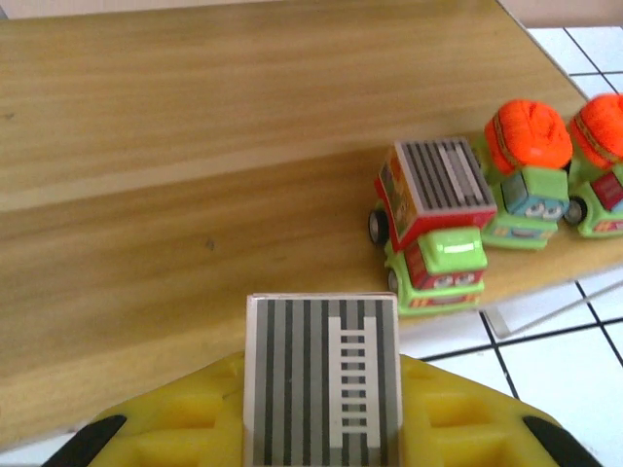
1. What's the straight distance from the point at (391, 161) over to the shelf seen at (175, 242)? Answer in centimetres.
approx. 8.1 centimetres
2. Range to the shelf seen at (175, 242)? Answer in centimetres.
approx. 13.8 centimetres
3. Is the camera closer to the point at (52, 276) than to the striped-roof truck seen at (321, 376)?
no
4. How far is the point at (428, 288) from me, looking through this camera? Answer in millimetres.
approx. 121 millimetres
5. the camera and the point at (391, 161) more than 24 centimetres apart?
no
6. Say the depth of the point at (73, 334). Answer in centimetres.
approx. 11.9 centimetres
